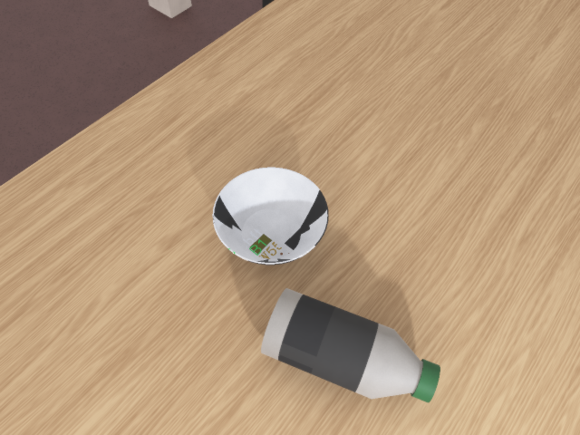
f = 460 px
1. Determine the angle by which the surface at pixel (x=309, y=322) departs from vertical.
88 deg
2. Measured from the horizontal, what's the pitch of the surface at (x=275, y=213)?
1 deg
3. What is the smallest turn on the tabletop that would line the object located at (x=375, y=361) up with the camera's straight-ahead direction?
70 deg
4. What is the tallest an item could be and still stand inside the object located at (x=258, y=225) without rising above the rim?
3.7 centimeters
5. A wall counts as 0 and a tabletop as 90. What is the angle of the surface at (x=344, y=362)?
52 deg
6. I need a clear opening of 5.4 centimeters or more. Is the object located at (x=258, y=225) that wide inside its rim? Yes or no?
yes
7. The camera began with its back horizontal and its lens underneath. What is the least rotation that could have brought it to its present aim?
33 deg
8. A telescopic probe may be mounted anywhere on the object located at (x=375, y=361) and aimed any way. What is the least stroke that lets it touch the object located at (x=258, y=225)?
2.3 centimeters
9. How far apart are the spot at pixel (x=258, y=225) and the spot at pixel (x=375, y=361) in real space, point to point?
18.5 centimeters
